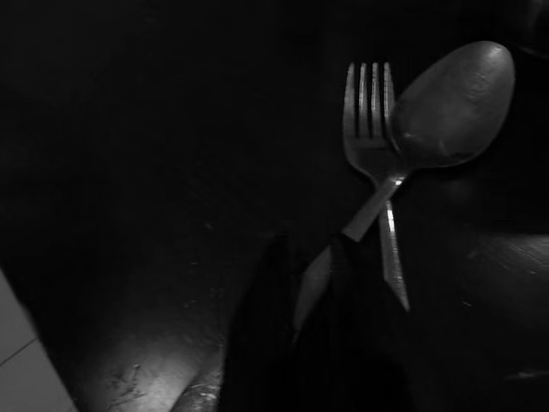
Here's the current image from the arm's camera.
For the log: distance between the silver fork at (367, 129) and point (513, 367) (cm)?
The silver fork at (367, 129) and point (513, 367) are 8.7 centimetres apart.

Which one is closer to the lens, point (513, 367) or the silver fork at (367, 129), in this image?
The nearer to the camera, of point (513, 367) and the silver fork at (367, 129), is point (513, 367).

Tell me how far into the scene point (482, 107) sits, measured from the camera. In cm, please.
In camera coordinates, point (482, 107) has a depth of 11.2 centimetres.

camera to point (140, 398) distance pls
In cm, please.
In camera coordinates, point (140, 398) has a depth of 10.6 centimetres.

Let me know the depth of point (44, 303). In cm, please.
Point (44, 303) sits 10.9 centimetres from the camera.

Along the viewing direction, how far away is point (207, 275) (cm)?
The picture puts point (207, 275) at a depth of 11.2 centimetres.

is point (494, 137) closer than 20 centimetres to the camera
Yes.

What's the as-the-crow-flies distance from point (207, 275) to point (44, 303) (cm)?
distance from point (207, 275) to point (44, 303) is roughly 5.2 centimetres

